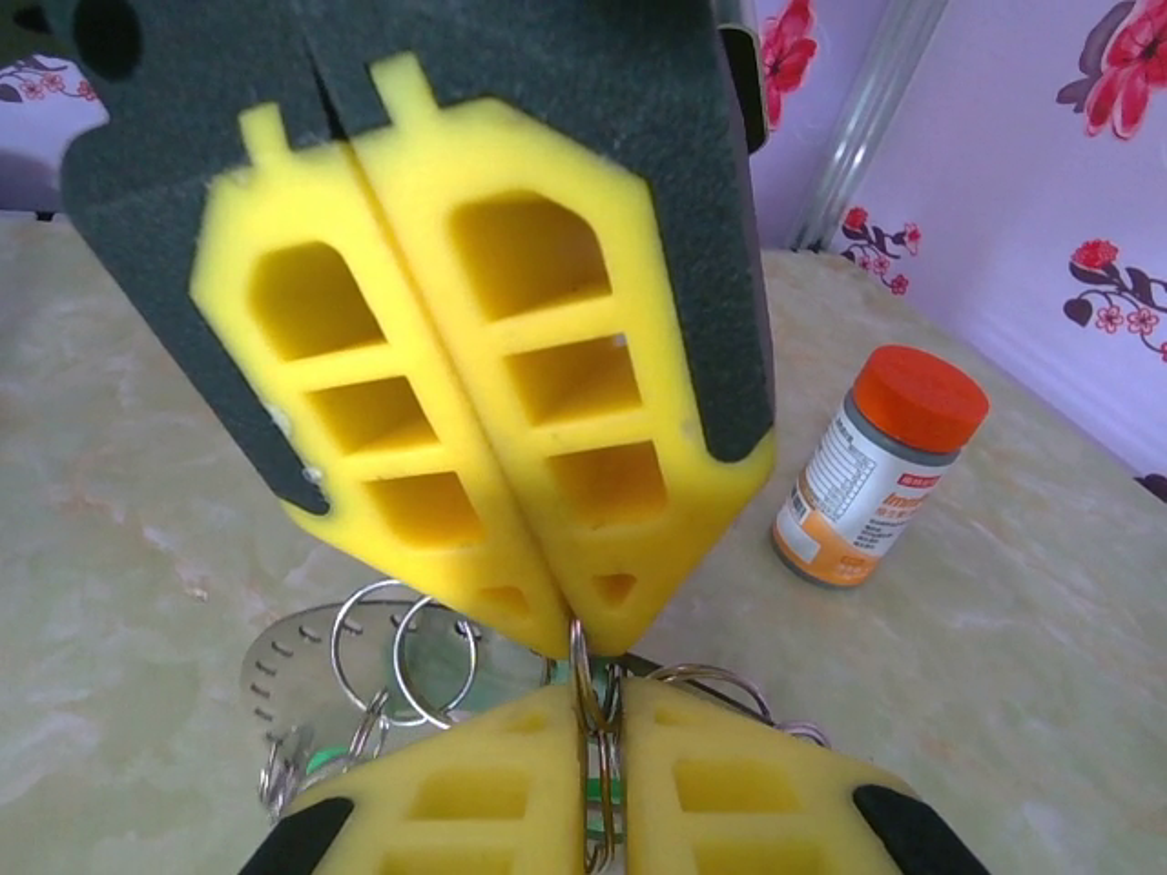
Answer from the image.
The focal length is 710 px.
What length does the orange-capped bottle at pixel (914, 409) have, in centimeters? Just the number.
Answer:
11.5
